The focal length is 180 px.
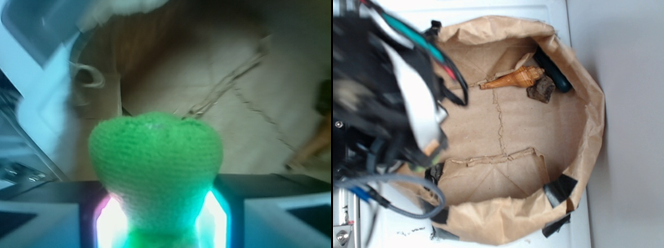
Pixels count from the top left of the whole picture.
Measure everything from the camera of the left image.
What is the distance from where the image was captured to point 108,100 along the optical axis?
0.191 metres

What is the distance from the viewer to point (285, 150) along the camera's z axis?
18.1cm

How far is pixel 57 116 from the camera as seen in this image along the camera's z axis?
192mm

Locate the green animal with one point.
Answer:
[156, 158]

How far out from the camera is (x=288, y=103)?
18.3 cm

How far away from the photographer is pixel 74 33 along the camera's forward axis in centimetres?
20.3

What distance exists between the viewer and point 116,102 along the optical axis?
0.624ft

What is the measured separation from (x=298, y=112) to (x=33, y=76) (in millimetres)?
292

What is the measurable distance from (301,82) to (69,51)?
0.251 meters

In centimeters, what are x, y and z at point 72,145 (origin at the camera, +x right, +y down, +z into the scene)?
(-10.0, 2.3, 18.9)

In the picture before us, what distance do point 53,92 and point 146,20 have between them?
13.0 centimetres

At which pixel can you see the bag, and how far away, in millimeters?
(251, 103), 185 millimeters

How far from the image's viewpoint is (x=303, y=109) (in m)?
0.182

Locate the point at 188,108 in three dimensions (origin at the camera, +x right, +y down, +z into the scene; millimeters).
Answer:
(24, -15, 187)

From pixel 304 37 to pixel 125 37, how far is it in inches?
7.46

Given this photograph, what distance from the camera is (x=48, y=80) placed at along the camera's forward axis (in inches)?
7.70
